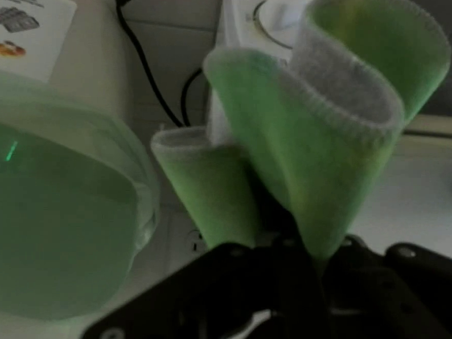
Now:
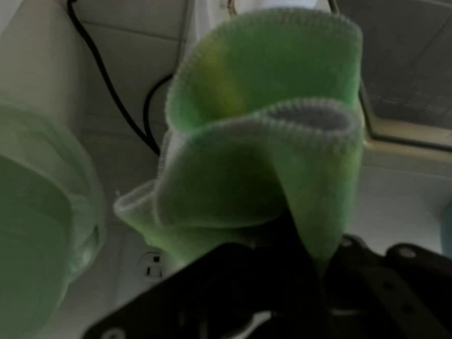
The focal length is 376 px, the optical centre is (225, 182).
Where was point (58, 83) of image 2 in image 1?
[112, 82]
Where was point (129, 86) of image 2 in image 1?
[168, 76]
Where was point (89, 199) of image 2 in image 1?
[147, 185]
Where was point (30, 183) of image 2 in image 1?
[103, 175]
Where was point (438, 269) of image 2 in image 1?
on the gripper
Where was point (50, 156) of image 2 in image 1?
[115, 151]
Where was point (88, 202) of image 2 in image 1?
[147, 189]
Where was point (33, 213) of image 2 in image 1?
[106, 200]
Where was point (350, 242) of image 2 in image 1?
on the gripper
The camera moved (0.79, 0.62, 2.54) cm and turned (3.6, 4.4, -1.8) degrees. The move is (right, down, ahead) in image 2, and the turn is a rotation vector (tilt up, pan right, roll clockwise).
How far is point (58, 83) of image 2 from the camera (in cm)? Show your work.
Match in image 1: (112, 82)
Lens distortion: small
With the camera's turn undone = (112, 82) rotated by (-3.6, -4.4, 1.8) degrees = (85, 101)
Parallax in x = 85 − 58 = 27 px
Pixels from centre = 85 − 225 = -140 px
Depth = (focal length × move right − pixels from centre × move ahead) / parallax = (376 × 0.79 − (-140) × 2.54) / 27 = (297.04 − (-355.6)) / 27 = 652.64 / 27 = 24.2 cm
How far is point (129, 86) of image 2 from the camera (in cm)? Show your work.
Match in image 1: (168, 76)
Lens distortion: small
With the camera's turn undone = (168, 76) rotated by (-3.6, -4.4, 1.8) degrees = (142, 98)
Parallax in x = 142 − 129 = 13 px
Pixels from centre = 142 − 225 = -83 px
Depth = (focal length × move right − pixels from centre × move ahead) / parallax = (376 × 0.79 − (-83) × 2.54) / 13 = (297.04 − (-210.82)) / 13 = 507.86 / 13 = 39.1 cm
